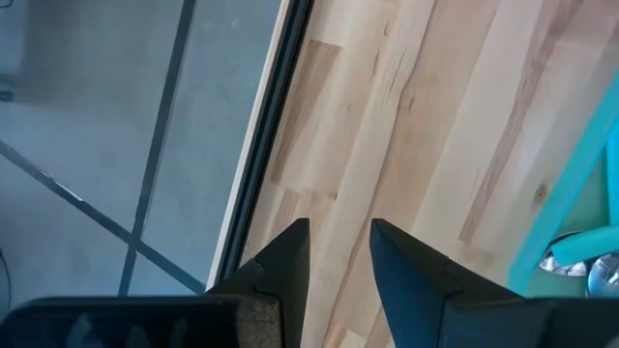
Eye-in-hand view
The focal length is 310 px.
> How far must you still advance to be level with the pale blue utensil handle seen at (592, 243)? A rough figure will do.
About 12 cm, forward only.
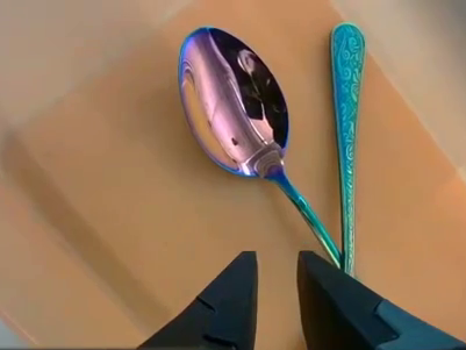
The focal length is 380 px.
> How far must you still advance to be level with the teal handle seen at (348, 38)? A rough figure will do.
About 10 cm, forward only.
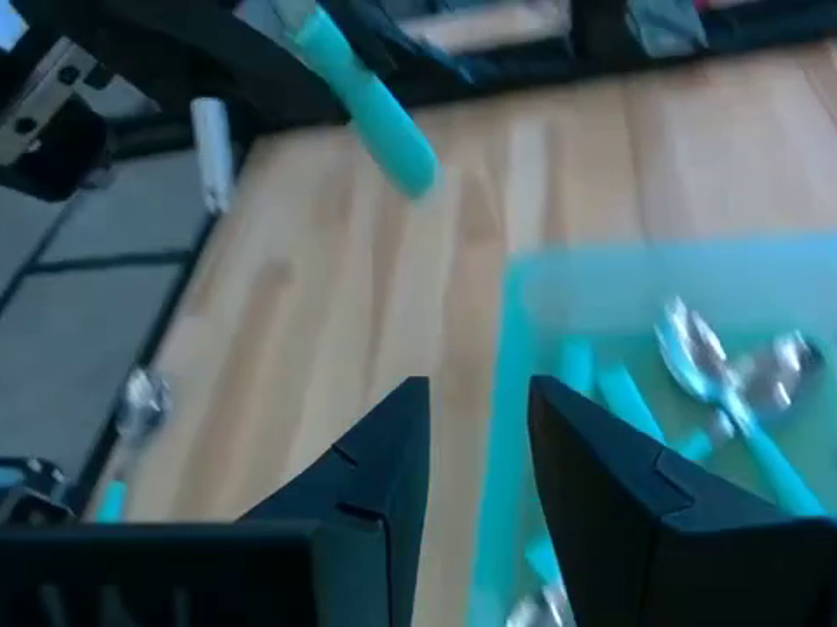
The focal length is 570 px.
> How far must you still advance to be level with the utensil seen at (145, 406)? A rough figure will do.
About 26 cm, forward only.
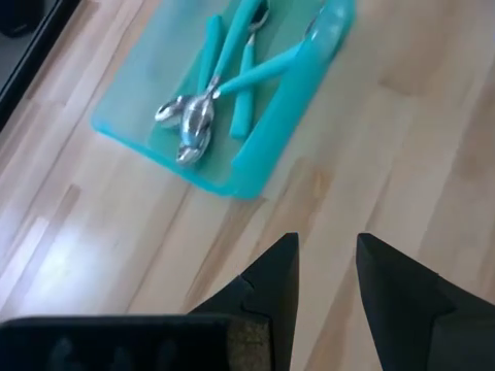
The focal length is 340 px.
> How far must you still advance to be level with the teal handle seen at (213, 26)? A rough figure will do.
About 34 cm, forward only.
